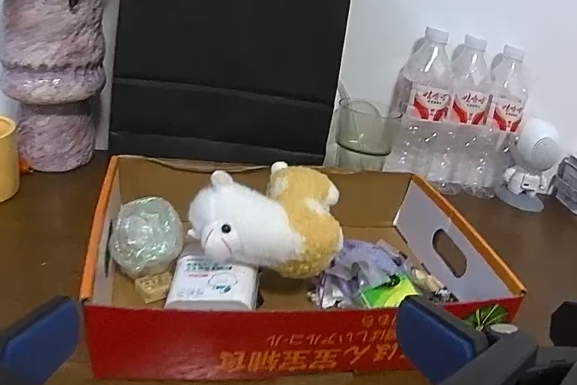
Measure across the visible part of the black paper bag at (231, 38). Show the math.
Physical size ≈ 24.7 cm
Opposite edges: (117, 25), (341, 51)
Size in the image = √((341 - 117)² + (51 - 25)²) = 226 px
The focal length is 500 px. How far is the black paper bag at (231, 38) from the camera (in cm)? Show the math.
Depth = focal length × physical size / size in the image = 500 × 24.7 / 226 = 54.6 cm
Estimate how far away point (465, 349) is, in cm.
9.8
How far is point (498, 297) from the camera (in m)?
0.367
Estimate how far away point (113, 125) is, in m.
0.565
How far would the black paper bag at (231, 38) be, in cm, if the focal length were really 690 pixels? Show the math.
Depth = focal length × physical size / size in the image = 690 × 24.7 / 226 = 75.4 cm
